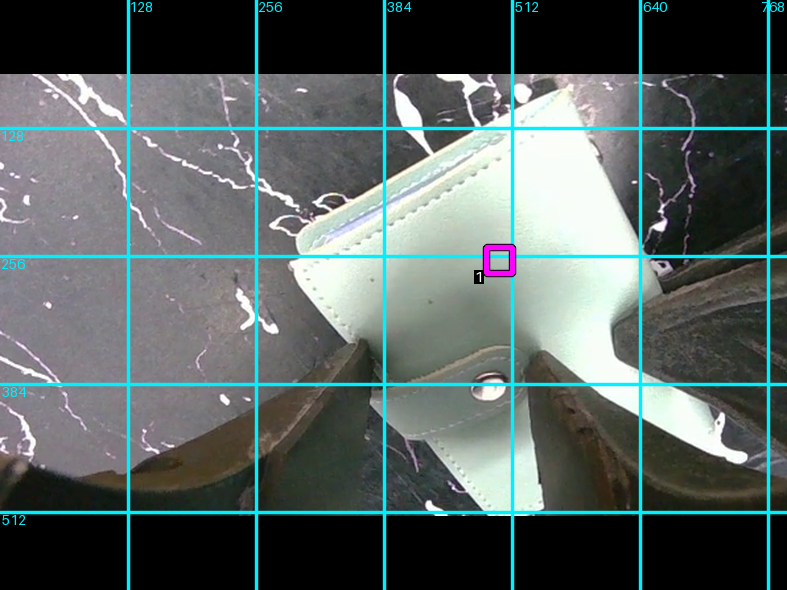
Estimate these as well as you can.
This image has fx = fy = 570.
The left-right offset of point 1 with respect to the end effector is 1.3 cm right.
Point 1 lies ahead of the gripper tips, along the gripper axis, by 1.1 cm.
